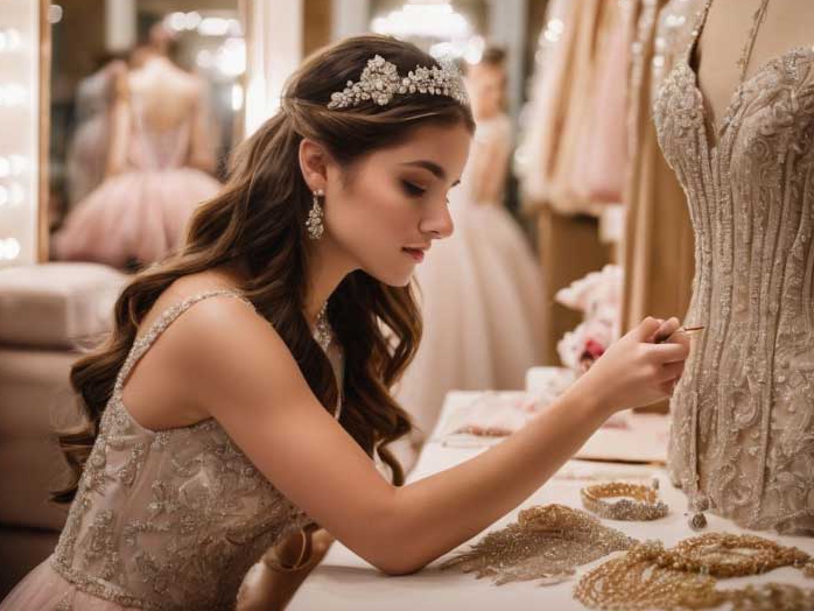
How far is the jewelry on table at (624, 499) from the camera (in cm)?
140.0
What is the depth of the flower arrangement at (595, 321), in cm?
222.3
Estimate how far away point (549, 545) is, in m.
1.238
